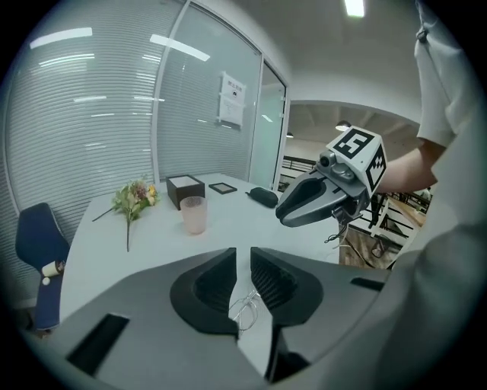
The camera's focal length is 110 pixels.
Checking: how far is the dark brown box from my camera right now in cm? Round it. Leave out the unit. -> 40
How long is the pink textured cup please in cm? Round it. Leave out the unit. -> 11
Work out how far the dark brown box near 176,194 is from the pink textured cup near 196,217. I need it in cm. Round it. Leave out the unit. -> 18
